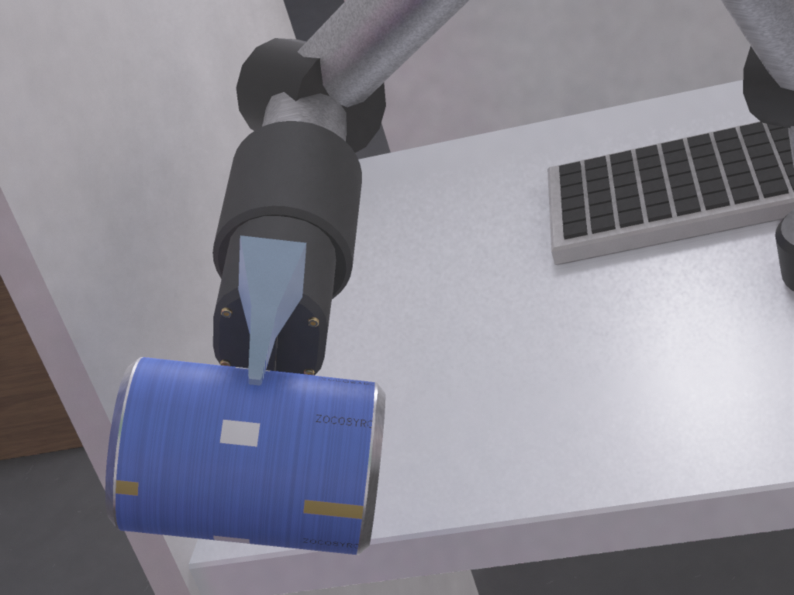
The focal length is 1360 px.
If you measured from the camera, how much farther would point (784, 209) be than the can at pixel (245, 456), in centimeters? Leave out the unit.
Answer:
33.6
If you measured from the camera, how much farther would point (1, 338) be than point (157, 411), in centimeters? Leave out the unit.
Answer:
156.2
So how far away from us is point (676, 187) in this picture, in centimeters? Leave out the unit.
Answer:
93.2
